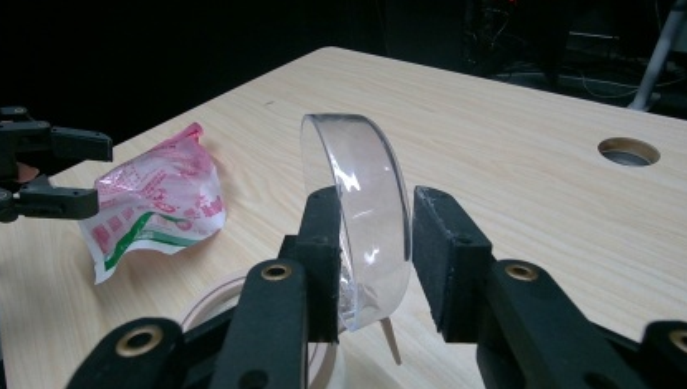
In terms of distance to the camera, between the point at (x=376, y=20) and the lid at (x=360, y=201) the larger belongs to the point at (x=376, y=20).
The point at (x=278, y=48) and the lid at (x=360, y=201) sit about 1450 millimetres from each other.
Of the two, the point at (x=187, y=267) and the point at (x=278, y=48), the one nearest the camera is the point at (x=187, y=267).
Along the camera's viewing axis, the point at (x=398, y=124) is 454 millimetres out.
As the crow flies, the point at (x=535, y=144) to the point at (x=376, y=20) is 1358 millimetres.
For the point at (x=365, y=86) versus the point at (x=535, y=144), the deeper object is the point at (x=365, y=86).
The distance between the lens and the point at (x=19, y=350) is 288 millimetres.
